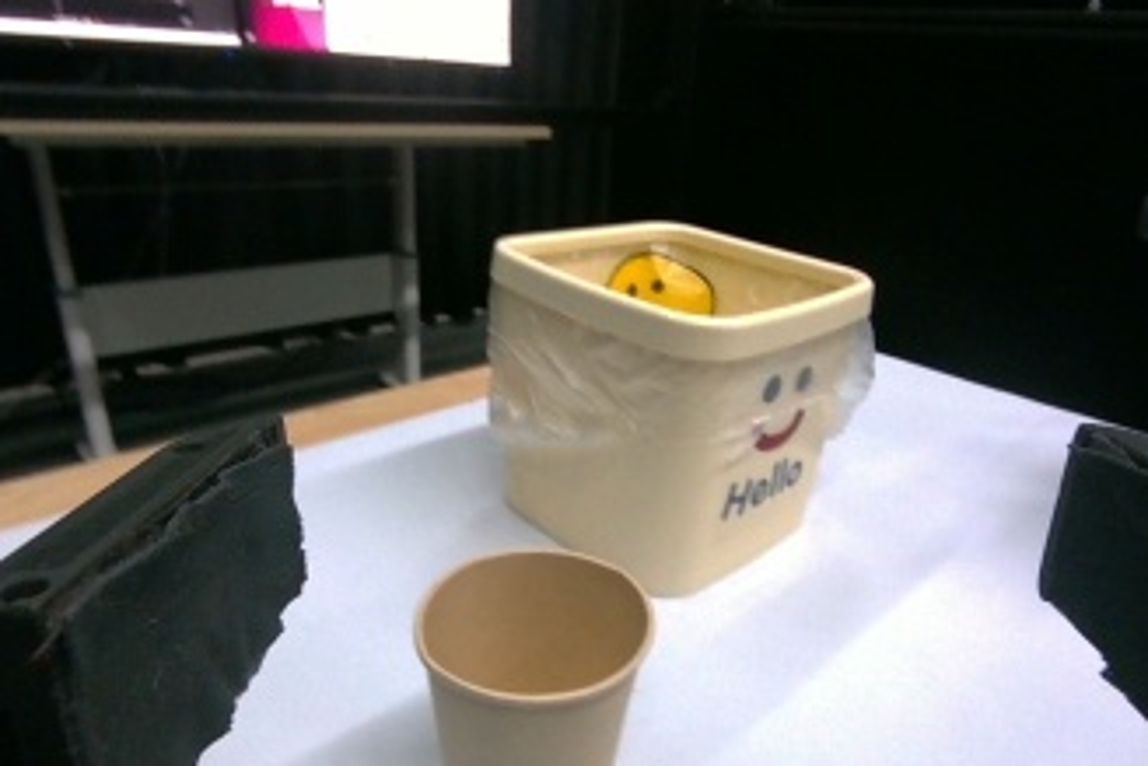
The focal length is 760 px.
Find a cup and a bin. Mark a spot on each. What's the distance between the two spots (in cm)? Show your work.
Cup: pixel (533, 627), depth ≈ 27.6 cm
Bin: pixel (673, 407), depth ≈ 33.3 cm
Offset across the image ≈ 9.9 cm
Depth offset = 33.3 − 27.6 = 5.7 cm
Distance = √(offset across the image² + depth offset²) = √(9.9² + 5.7²) = 11.4 cm
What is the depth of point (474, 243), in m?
2.74
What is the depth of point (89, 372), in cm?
155.5
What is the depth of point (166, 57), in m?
1.56
